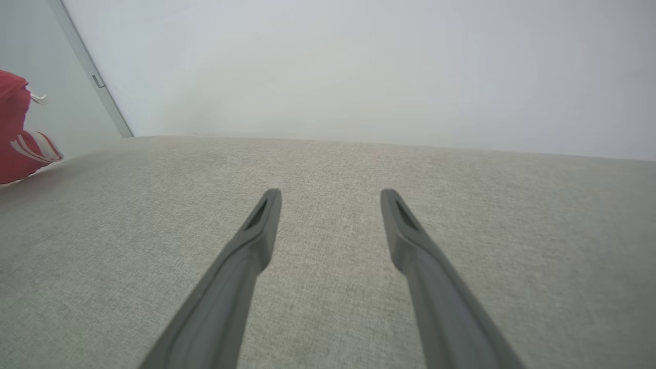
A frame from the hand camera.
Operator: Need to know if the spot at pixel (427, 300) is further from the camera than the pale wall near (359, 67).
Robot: nope
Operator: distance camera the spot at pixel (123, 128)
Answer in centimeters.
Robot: Close to 77.5cm.
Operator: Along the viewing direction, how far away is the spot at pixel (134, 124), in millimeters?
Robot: About 771mm from the camera.
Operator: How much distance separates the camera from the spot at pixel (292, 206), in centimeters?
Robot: About 24.6cm from the camera.
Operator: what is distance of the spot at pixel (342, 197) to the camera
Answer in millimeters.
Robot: That's 251mm.
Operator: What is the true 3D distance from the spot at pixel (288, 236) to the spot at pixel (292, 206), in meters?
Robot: Estimated: 0.040m.
